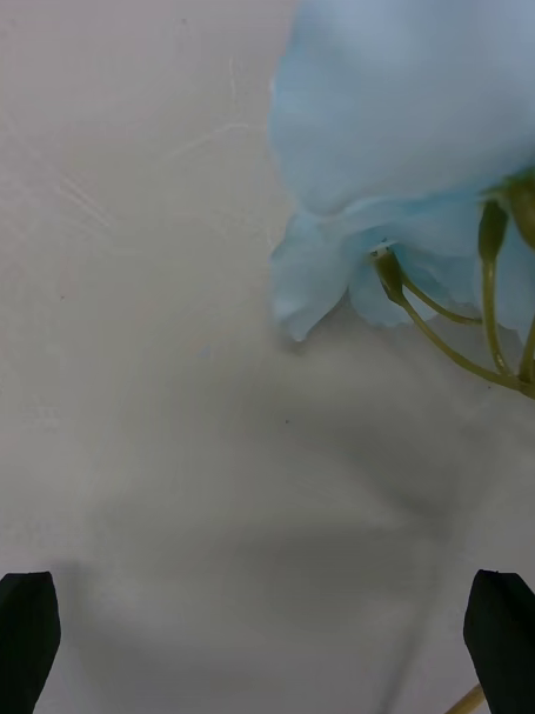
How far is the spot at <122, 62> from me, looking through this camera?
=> 9.6 cm
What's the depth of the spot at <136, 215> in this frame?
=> 10.2 cm
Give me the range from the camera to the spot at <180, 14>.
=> 9.5 cm
